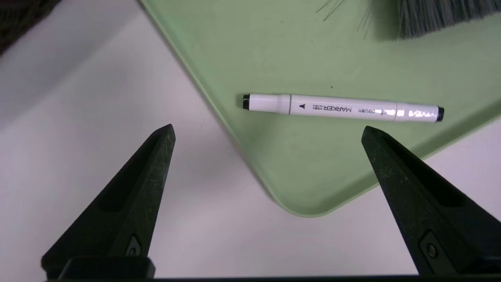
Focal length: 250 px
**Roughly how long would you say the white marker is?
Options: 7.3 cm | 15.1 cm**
15.1 cm

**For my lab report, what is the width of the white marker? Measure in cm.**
1.5 cm.

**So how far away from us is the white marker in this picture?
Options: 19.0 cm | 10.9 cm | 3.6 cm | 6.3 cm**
19.0 cm

